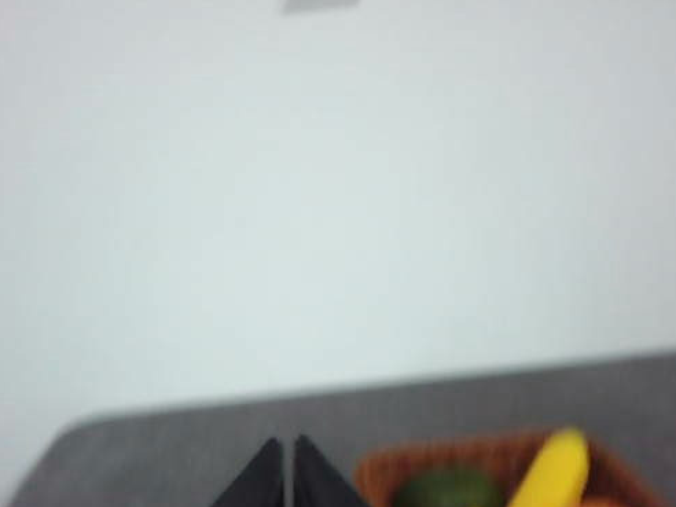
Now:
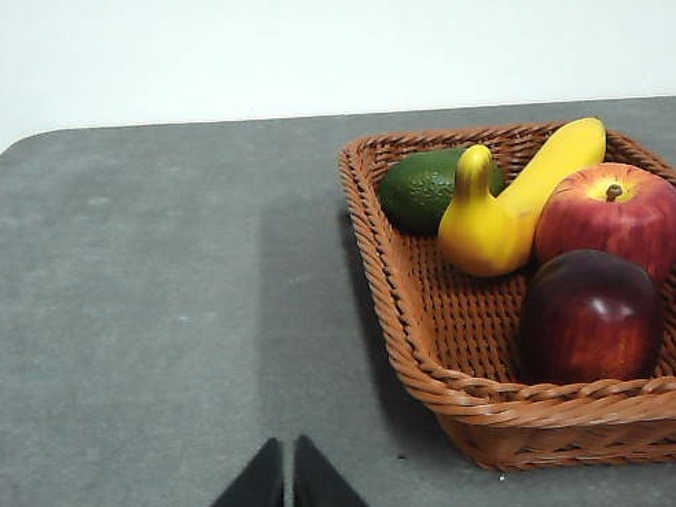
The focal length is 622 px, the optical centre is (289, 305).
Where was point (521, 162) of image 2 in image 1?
[516, 476]
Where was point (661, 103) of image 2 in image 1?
[638, 367]
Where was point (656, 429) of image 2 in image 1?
out of view
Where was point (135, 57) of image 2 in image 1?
[168, 353]
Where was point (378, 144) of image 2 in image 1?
[388, 460]
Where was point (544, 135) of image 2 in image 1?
[533, 446]
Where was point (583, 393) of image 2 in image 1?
out of view
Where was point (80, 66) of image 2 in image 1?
[120, 363]
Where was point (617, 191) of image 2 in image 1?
out of view
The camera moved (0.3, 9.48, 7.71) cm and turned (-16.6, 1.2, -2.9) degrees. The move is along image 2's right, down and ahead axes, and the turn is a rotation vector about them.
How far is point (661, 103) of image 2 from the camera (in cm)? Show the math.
Match in image 1: (638, 367)
Lens distortion: small
Corrected for the turn = (638, 367) rotated by (16.6, -1.2, 2.9) degrees = (625, 203)
Parallax in y = 203 - 103 = 100 px
Pixels from centre = 203 - 305 = -102 px
Depth = (focal length * move down - pixels from centre * move ahead) / parallax = (622 * 9.48 - (-102) * 7.71) / 100 = (5896.56 - (-786.42)) / 100 = 6682.98 / 100 = 66.8 cm
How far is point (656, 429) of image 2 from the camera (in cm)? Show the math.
Match in image 1: out of view, so can't triangulate
Depth ~ 24.2 cm
